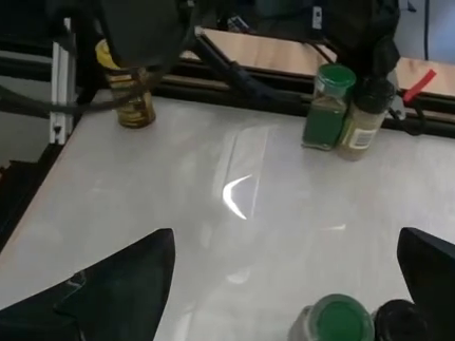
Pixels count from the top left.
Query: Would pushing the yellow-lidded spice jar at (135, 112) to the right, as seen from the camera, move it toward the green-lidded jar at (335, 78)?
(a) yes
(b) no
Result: (a)
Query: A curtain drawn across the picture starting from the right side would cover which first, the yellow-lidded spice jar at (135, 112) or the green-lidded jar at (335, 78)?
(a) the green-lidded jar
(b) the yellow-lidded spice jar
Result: (a)
